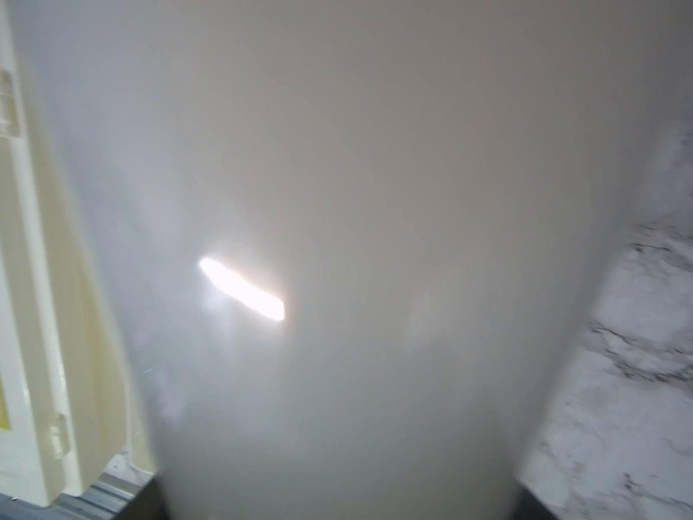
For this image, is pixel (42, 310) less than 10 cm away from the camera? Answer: No.
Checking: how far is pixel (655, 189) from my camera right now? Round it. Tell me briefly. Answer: Depth: 19 cm.
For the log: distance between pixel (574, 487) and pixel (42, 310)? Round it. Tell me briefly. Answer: Estimated: 42 cm.
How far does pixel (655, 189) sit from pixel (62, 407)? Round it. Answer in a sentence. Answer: It comes to 43 cm.
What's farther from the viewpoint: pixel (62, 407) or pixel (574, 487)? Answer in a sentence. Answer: Pixel (574, 487) is further.
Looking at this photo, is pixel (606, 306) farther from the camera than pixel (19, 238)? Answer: Yes.
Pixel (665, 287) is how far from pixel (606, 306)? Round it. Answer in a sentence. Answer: It comes to 4 cm.
